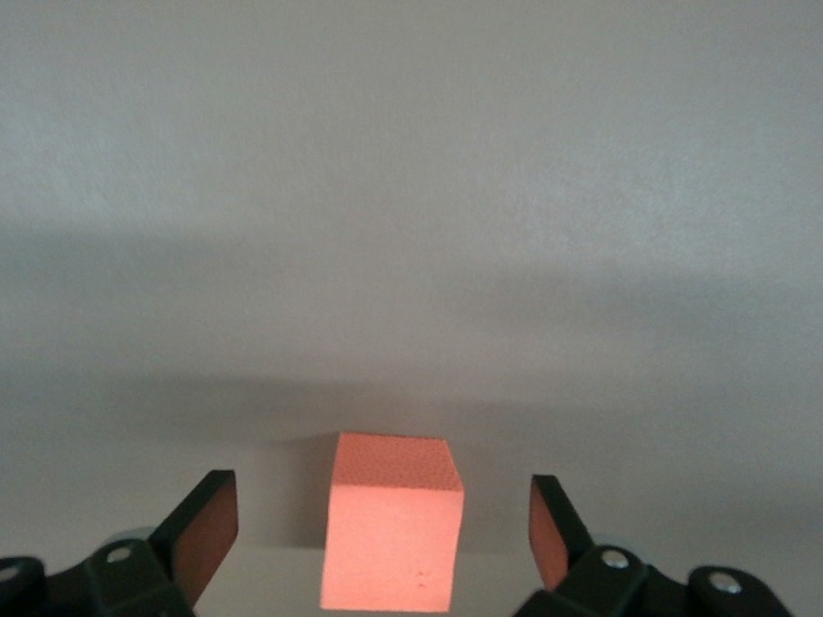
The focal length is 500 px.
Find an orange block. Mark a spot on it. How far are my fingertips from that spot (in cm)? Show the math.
Where the fingertips would meet: at (384, 502), depth ≈ 16.4 cm
Orange block: at (392, 539), depth ≈ 22.4 cm
Forward = object depth − fingertip depth = 22.4 − 16.4 = 6.0 cm
Right of the fingertips ≈ 0.0 cm
Down from the fingertips ≈ 4.0 cm
Distance = √(forward² + right² + down²) = √(6.0² + 0.0² + 4.0²) = 7.2 cm
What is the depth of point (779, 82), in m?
0.260
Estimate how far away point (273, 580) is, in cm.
28.4
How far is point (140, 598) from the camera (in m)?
0.084
